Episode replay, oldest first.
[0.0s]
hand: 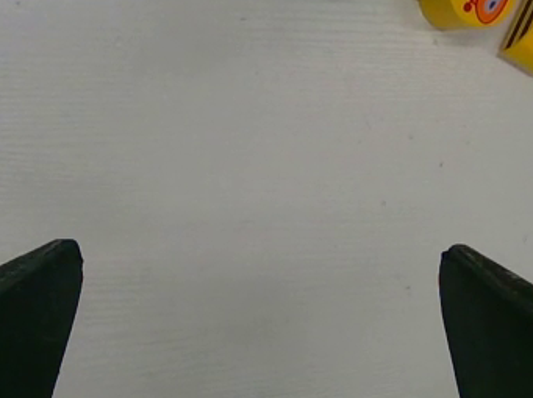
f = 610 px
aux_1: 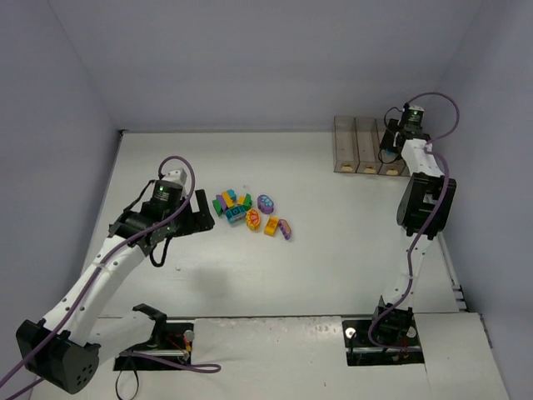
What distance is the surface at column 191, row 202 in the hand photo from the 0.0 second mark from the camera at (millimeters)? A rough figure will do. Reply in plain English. Around 308 millimetres.
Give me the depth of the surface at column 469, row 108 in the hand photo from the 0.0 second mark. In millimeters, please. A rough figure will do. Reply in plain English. Maybe 337 millimetres.
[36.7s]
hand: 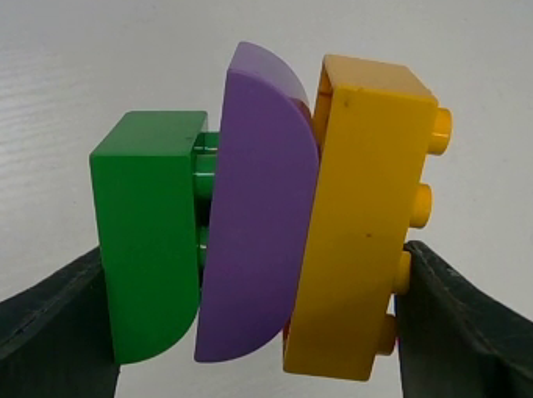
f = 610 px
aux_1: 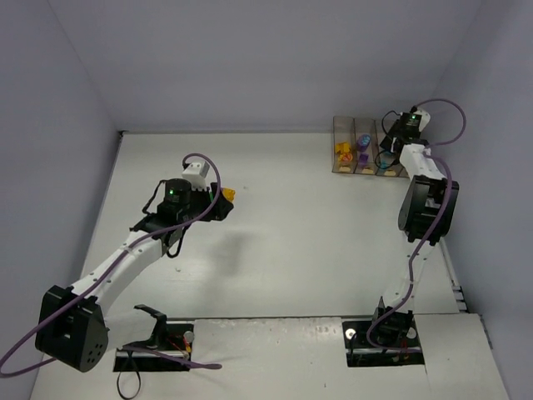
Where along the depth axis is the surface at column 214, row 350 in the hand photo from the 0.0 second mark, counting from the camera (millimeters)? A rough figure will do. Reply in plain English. 328 millimetres, roughly.
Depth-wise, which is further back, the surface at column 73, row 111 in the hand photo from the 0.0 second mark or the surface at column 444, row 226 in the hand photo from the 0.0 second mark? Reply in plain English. The more distant is the surface at column 444, row 226 in the hand photo from the 0.0 second mark.
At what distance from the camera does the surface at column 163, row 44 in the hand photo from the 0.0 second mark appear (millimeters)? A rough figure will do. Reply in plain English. It's about 289 millimetres away.
